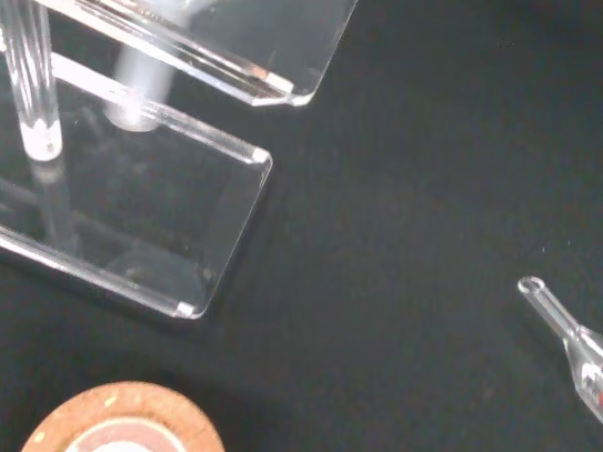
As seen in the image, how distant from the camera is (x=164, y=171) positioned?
1.100 feet

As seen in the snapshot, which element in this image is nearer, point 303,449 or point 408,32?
point 303,449

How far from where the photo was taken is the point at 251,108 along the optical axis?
1.188 feet

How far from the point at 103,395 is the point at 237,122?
0.155 m

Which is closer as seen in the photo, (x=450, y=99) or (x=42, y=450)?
(x=42, y=450)

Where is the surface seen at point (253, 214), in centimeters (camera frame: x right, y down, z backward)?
(-2.4, -0.6, -33.9)

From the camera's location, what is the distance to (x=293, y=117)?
0.366m

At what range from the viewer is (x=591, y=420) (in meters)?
0.345

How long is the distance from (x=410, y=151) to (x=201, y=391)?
0.172 m

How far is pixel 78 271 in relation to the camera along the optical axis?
1.011ft

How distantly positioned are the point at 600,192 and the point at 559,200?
0.030m

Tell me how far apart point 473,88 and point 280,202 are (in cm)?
14.8

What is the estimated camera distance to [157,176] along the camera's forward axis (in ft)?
1.093

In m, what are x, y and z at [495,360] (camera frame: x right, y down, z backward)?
(0.098, 0.068, -0.344)

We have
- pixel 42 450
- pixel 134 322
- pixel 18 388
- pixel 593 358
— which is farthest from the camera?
pixel 593 358

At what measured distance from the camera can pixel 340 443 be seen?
310 millimetres

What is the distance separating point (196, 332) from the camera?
311 millimetres

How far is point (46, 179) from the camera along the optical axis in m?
0.319

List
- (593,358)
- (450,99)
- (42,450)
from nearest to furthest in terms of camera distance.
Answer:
(42,450), (593,358), (450,99)

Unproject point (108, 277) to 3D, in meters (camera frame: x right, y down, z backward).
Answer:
(-0.087, 0.023, -0.310)

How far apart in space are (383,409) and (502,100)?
203 millimetres

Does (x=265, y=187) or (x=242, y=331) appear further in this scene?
(x=265, y=187)

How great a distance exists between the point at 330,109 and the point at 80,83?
0.130m
